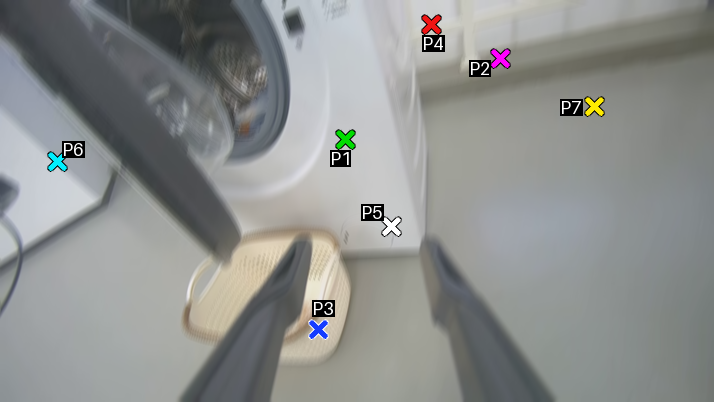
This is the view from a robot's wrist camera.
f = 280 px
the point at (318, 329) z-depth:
15.5 inches
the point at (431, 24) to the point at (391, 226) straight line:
34.5 inches
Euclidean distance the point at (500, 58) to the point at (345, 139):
38.2 inches
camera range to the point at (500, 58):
40.7 inches
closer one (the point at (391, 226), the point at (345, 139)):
The point at (345, 139)
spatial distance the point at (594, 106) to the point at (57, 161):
87.4 inches
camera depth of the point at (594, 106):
30.2 inches
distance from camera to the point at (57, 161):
50.0 inches
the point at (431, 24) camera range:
39.1 inches
